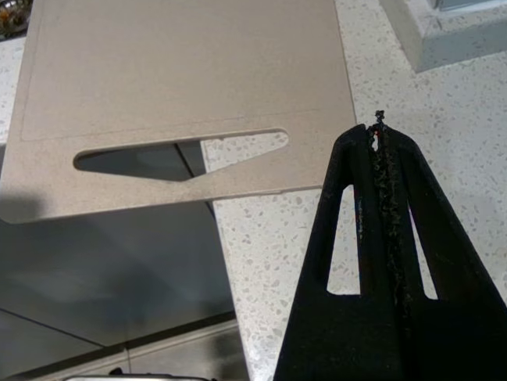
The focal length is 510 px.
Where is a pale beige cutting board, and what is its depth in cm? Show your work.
Pixel: (183, 44)
Edges: (25, 49), (341, 49)
Size in pixels = 341 - 25 = 316 px
Physical size ~ 24.5 cm
Distance = focal length * physical size / size in pixels = 510 * 24.5 / 316 = 39.5 cm
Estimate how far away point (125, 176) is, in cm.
33.6
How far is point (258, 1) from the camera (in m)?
0.402
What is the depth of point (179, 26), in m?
0.393
